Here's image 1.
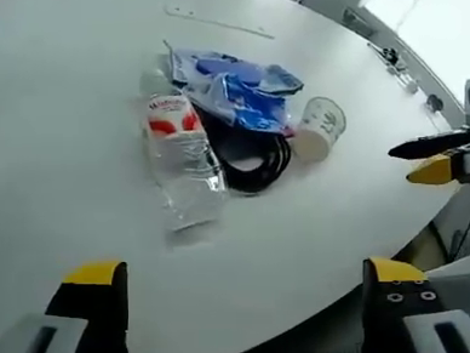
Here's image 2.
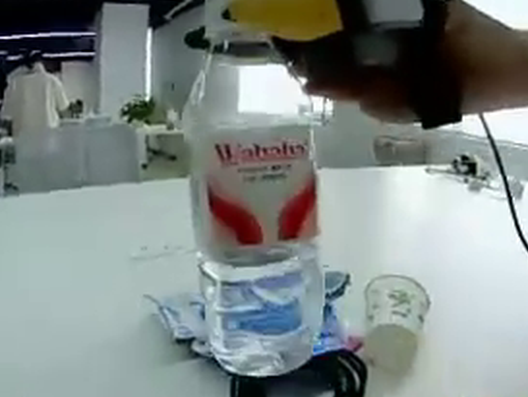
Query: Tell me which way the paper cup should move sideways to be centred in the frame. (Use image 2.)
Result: Left
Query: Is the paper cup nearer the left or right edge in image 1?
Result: Right
